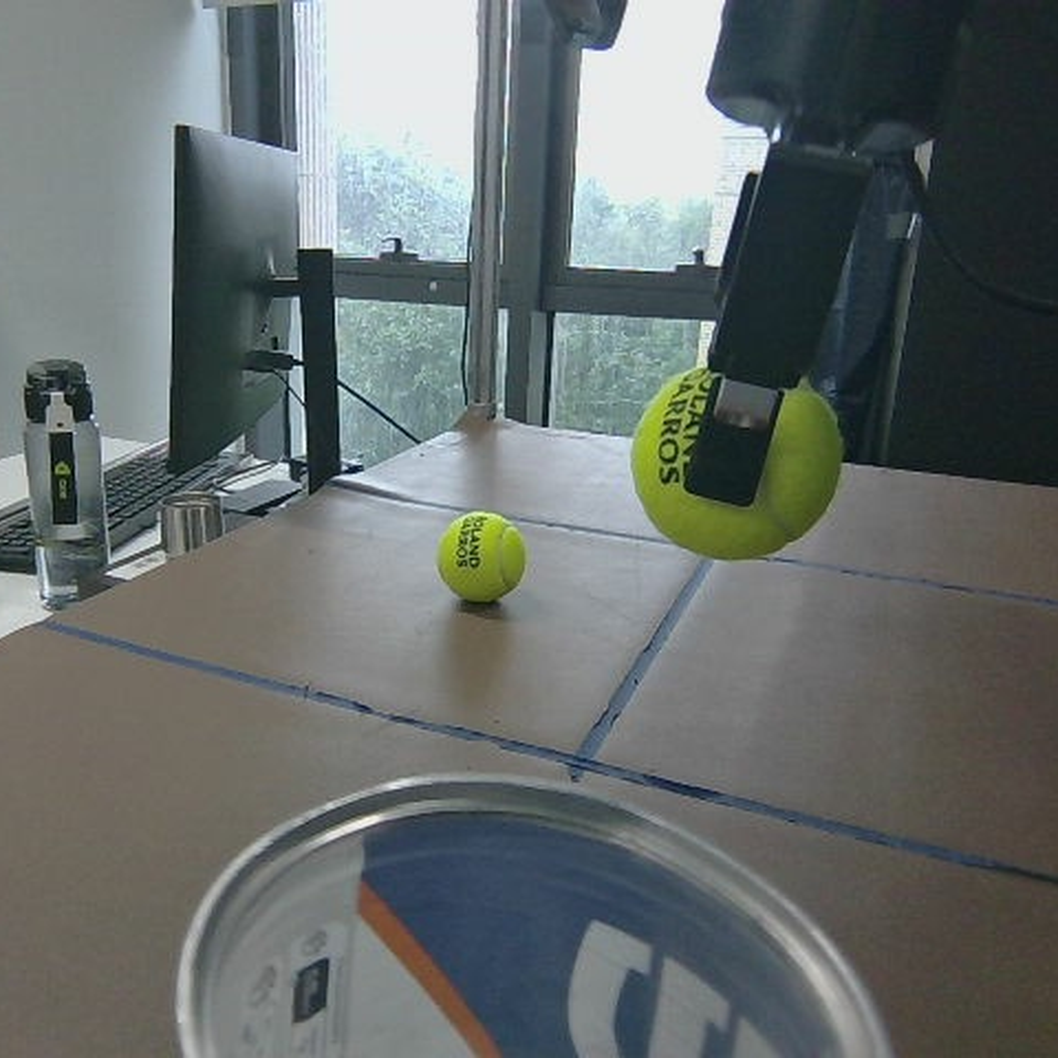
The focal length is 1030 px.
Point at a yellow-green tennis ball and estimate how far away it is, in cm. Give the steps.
Pixel: (483, 549)
Opposite edges: (461, 597), (501, 516)
Span in the image = sqrt((501 - 461)**2 + (597 - 516)**2) = 90 px
Physical span ~ 7.0 cm
Depth = focal length * physical span / span in the image = 1030 * 7.0 / 90 = 80.1 cm
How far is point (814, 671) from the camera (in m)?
0.69
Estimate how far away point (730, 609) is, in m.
0.79
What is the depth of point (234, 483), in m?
1.47
